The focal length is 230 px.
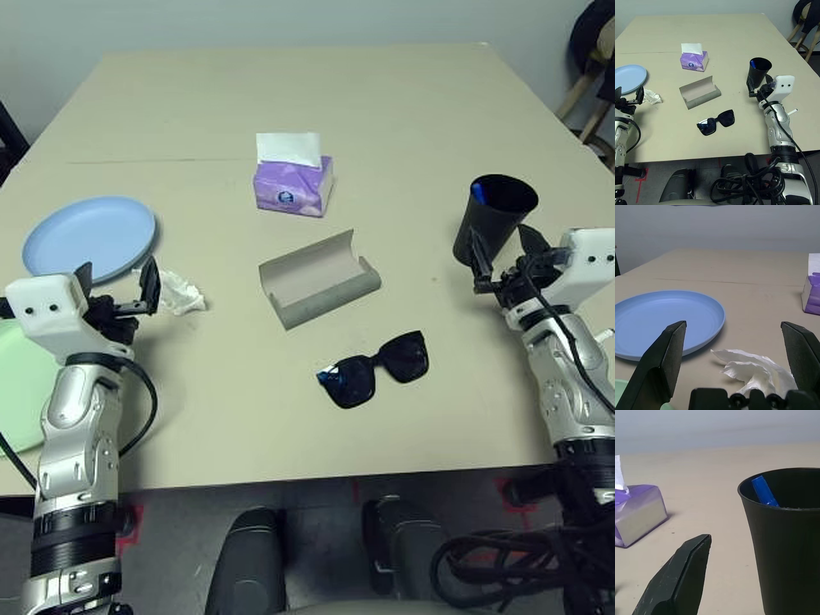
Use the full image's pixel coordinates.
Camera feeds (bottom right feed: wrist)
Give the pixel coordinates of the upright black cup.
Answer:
(801, 552)

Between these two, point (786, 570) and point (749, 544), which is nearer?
point (786, 570)

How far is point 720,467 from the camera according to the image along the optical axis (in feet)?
2.358

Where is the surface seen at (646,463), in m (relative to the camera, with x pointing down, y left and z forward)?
(-0.189, 0.269, 0.926)

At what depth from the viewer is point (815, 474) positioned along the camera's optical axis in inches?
6.88

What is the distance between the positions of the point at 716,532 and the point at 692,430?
1240 mm

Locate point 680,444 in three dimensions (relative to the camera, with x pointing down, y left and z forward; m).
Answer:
(-0.428, 0.229, 1.516)

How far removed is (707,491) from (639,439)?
1.227 m

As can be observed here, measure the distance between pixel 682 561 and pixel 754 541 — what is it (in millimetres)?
72

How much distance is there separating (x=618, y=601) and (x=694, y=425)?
1345 mm

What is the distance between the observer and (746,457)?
0.806 meters

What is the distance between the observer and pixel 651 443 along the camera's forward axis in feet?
5.117

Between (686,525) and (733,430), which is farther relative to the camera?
(733,430)

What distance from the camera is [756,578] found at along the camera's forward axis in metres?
0.237

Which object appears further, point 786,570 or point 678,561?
point 786,570

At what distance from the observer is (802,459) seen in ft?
2.300

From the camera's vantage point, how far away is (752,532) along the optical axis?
0.154m

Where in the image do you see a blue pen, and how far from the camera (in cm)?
(763, 491), 16.6 cm

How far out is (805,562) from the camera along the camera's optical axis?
0.132m
